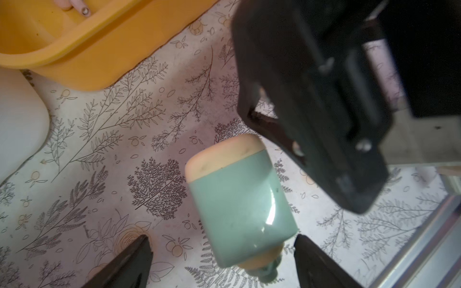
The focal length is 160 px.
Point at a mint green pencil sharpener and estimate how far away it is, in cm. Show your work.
Pixel: (242, 205)
Opposite edges: (203, 226), (285, 197)
Apparent size = √((285 - 203)² + (226 - 197)²) = 87 px
Real size ≈ 4.9 cm
Depth = focal length × real size / apparent size = 160 × 4.9 / 87 = 9.0 cm
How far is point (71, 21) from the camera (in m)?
0.184
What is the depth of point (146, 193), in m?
0.165
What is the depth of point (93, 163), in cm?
16.9
